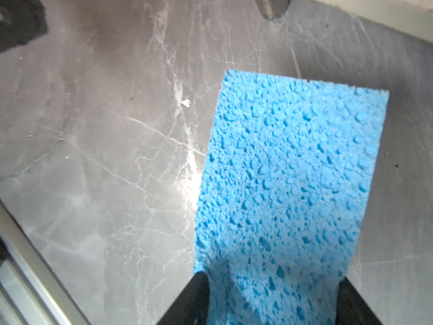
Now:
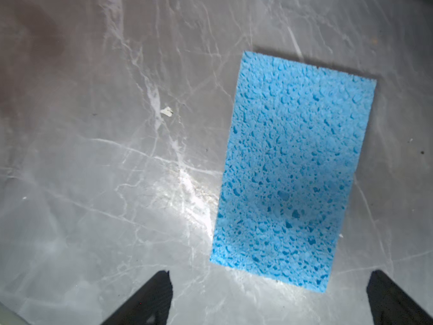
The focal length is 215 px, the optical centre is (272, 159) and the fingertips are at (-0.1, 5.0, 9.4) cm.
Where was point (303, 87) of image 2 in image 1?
[291, 105]
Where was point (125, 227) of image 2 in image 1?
[137, 194]
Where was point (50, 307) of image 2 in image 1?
[66, 252]
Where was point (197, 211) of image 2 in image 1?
[196, 189]
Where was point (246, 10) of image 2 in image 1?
[259, 31]
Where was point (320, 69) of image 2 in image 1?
[311, 83]
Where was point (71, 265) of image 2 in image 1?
[90, 219]
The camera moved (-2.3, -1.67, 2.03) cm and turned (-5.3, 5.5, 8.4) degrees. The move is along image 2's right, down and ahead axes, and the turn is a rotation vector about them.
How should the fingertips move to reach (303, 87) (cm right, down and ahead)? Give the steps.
In image 1: (291, 105)
Lens distortion: small
Corrected for the turn = (291, 105) rotated by (5.3, -5.5, -8.4) degrees = (261, 83)
Parallax in x = 261 - 303 = -42 px
Pixels from centre = 261 - 272 = -11 px
Depth = (focal length * move right - pixels from centre * move ahead) / parallax = (215 * (-2.3) - (-11) * 2.03) / (-42) = (-494.5 - (-22.33)) / (-42) = -472.17 / (-42) = 11.2 cm
Right of the camera: about 1.6 cm
Down from the camera: about -3.5 cm
Offset = (right, down, depth) - fingertips = (1.6, -3.5, 11.2) - (-0.1, 5.0, 9.4) = (1.7, -8.5, 1.8) cm
Between the fingers? no
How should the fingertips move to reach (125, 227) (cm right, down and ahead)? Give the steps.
In image 1: (137, 194)
Lens distortion: small
Corrected for the turn = (137, 194) rotated by (5.3, -5.5, -8.4) degrees = (114, 197)
Parallax in y = 197 - 227 = -30 px
Pixels from centre = 197 - 159 = 38 px
Depth = (focal length * move down - pixels from centre * move ahead) / parallax = (215 * (-1.67) - 38 * 2.03) / (-30) = (-359.05 - 77.14) / (-30) = -436.19 / (-30) = 14.5 cm
Right of the camera: about -9.9 cm
Down from the camera: about 4.3 cm
Offset = (right, down, depth) - fingertips = (-9.9, 4.3, 14.5) - (-0.1, 5.0, 9.4) = (-9.8, -0.7, 5.1) cm
Between the fingers? no
